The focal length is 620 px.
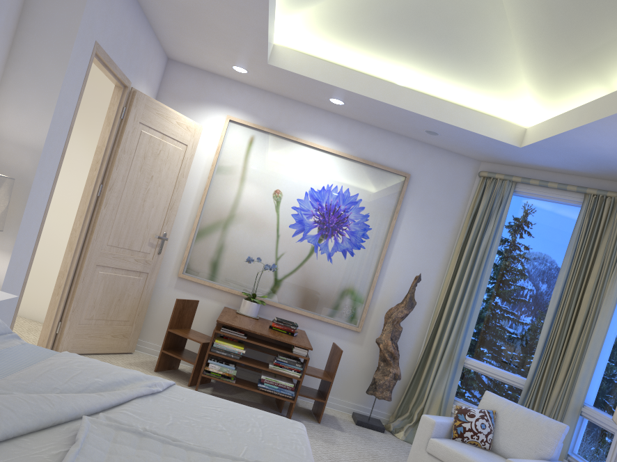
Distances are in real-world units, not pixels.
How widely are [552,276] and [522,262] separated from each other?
274mm

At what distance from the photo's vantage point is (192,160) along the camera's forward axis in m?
5.22

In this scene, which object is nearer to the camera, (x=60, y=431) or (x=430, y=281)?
(x=60, y=431)

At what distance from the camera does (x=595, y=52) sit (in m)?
3.68

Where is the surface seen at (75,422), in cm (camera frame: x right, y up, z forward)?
(-76, -62, 195)

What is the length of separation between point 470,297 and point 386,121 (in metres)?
1.65

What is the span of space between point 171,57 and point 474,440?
386 cm

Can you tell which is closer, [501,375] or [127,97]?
[127,97]

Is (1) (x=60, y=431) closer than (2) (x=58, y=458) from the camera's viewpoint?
No

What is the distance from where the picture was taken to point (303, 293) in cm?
542

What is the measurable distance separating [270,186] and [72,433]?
12.3 feet

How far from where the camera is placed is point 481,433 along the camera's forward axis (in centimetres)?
410

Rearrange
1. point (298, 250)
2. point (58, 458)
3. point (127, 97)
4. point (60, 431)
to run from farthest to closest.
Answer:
point (298, 250), point (127, 97), point (60, 431), point (58, 458)

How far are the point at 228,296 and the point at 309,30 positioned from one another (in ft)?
7.51

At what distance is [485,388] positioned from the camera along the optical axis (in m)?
5.08

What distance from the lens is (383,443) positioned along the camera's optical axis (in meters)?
4.81

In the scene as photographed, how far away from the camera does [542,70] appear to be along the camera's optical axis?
14.0ft

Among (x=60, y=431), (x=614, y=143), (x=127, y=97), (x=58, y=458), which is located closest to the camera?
(x=58, y=458)

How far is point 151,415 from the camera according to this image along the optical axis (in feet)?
7.18

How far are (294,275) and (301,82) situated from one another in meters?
1.64

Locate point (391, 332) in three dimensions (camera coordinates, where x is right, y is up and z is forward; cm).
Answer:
(70, -87, 523)

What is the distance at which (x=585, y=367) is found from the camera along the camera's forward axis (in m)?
4.40

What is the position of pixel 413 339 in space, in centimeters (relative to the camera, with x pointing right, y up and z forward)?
(94, -97, 549)
